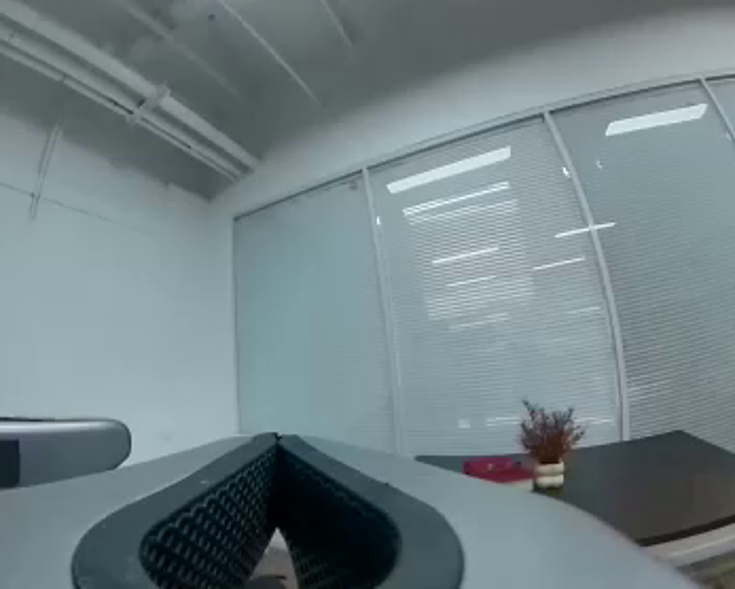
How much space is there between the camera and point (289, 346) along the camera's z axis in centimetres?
198.2

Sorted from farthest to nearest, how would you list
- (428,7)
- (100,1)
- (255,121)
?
1. (255,121)
2. (428,7)
3. (100,1)

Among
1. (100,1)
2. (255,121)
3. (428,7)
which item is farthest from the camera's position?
(255,121)

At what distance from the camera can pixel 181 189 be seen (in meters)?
2.020

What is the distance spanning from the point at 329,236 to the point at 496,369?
1.225 meters

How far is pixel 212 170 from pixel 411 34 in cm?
192.4

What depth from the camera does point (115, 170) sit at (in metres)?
1.537

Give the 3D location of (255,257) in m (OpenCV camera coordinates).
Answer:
(-0.795, -0.265, 2.176)

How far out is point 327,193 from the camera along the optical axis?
6.797ft

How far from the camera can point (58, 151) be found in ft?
3.864

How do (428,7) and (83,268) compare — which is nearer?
(83,268)

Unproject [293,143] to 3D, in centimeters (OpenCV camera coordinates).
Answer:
(-52.1, -115.3, 222.5)

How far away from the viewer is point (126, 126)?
1.639 meters

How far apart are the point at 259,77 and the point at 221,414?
2753mm

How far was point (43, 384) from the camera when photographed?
998 mm

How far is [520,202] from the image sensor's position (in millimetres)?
1689

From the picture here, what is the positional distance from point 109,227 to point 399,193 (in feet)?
5.833

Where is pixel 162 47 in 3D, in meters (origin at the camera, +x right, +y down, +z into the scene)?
(-1.429, -1.886, 1.669)

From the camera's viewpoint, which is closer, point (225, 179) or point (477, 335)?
point (477, 335)

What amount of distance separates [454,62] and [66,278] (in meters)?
2.748

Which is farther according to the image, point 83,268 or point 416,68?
point 416,68

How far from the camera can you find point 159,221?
1.799 metres

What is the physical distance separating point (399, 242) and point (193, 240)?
1.436 meters
